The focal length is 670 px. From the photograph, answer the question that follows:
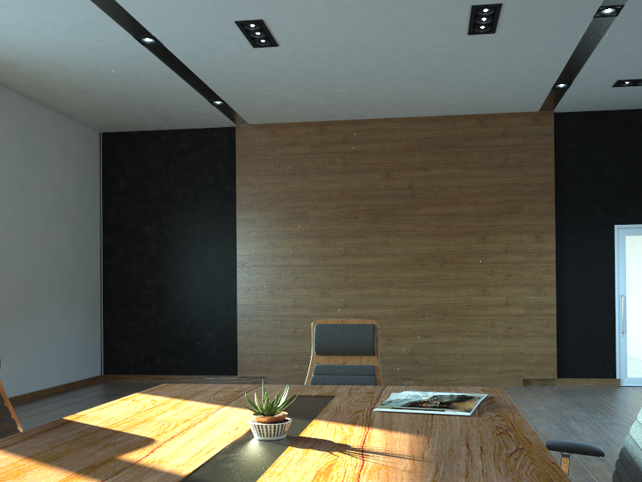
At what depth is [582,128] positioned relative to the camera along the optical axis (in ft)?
29.9

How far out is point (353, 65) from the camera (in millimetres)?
7311

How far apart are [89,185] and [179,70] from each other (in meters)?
3.18

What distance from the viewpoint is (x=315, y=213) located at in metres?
9.52

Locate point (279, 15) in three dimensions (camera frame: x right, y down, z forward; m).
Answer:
(-0.36, -1.97, 6.03)

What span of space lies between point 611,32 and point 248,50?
11.5 feet

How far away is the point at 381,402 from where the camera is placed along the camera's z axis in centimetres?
287

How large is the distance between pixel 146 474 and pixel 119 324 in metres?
8.62

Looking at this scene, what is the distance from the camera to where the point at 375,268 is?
932 cm

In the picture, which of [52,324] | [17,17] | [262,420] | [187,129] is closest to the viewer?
[262,420]

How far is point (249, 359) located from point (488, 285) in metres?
3.51

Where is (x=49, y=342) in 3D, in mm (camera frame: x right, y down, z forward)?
(-3503, 1311, 8682)

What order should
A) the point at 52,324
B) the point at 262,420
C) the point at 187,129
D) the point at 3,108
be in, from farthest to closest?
1. the point at 187,129
2. the point at 52,324
3. the point at 3,108
4. the point at 262,420

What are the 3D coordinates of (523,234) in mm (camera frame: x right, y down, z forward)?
(2746, -82, 9029)

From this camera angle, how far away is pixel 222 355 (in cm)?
969

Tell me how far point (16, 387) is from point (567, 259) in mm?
7196

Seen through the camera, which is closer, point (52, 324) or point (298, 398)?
point (298, 398)

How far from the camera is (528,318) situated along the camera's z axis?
893 centimetres

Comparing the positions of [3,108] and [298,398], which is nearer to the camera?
[298,398]

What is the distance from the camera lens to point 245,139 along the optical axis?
9.77 m

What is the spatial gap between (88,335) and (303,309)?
10.3 ft

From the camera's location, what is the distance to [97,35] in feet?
21.3
